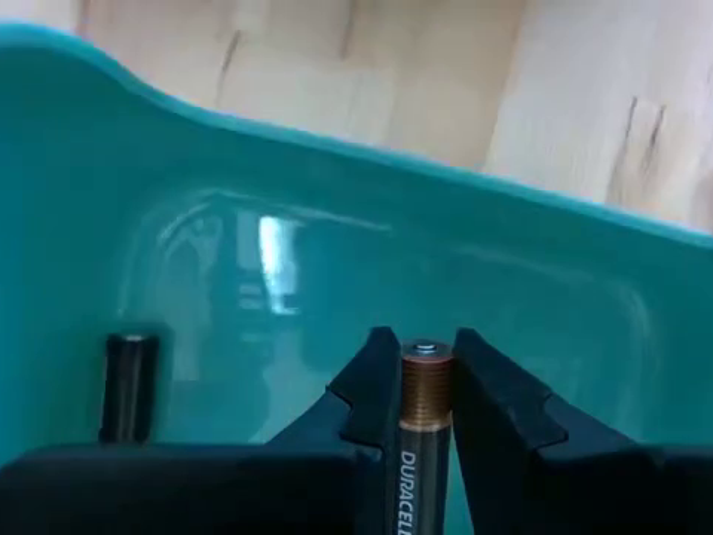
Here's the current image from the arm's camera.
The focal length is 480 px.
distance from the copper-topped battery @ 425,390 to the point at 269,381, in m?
about 0.078 m

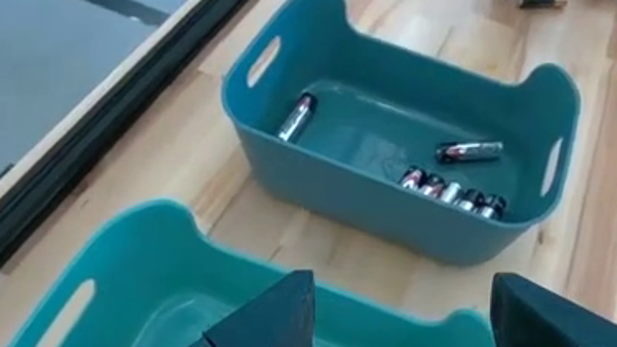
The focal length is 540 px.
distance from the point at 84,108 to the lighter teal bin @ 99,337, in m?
about 0.180 m

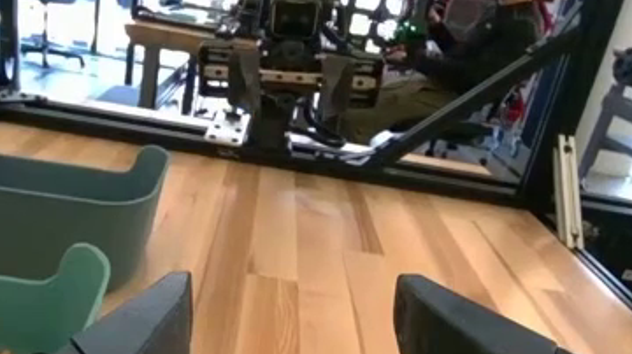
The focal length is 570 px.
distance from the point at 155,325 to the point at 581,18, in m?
about 0.773 m

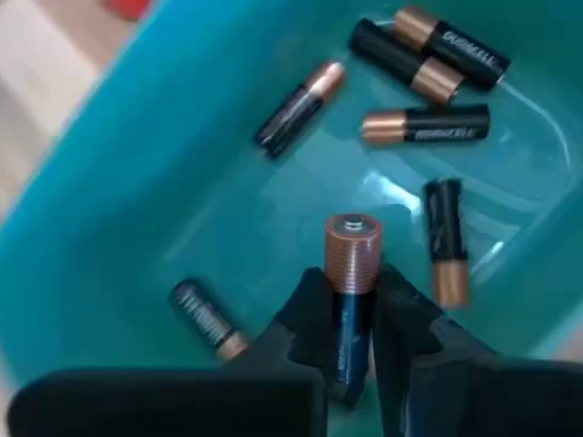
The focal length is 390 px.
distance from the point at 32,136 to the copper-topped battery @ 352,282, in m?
about 0.209 m

